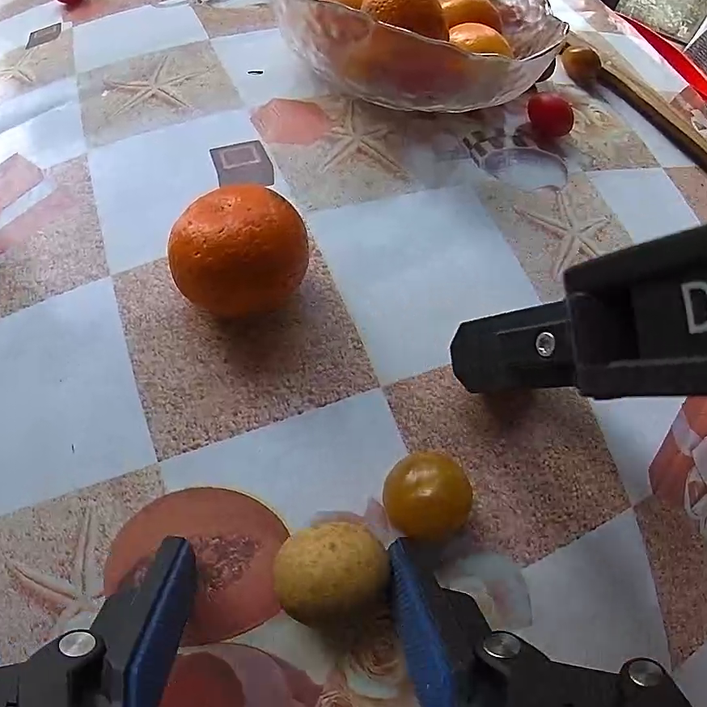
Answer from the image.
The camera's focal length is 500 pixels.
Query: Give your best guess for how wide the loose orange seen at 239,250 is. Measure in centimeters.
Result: approx. 3.7 cm
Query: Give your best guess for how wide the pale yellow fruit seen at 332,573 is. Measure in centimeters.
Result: approx. 2.7 cm
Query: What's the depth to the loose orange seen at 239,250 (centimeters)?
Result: approx. 11.7 cm
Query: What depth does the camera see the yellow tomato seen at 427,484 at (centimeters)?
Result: approx. 11.4 cm
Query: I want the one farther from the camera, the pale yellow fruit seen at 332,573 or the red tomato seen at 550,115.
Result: the red tomato
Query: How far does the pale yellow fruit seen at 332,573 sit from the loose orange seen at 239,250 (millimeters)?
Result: approx. 79 mm
